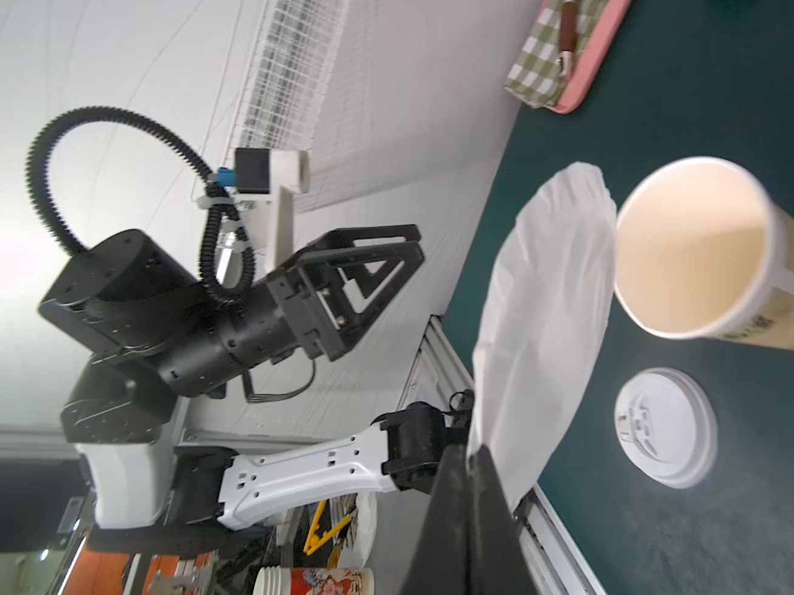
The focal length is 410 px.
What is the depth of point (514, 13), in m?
0.723
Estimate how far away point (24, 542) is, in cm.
67.6
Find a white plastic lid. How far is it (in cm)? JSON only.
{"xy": [664, 418], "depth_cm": 34.7}
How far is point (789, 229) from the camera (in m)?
0.188
